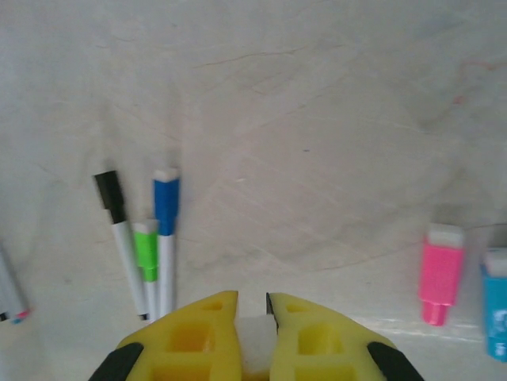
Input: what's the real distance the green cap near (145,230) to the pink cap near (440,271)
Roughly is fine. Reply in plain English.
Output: Roughly 6 inches.
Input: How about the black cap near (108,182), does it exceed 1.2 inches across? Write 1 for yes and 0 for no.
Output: 0
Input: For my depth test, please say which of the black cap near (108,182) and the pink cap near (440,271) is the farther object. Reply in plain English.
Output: The black cap is deeper.
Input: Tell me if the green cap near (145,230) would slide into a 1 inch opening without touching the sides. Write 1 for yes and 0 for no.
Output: 1
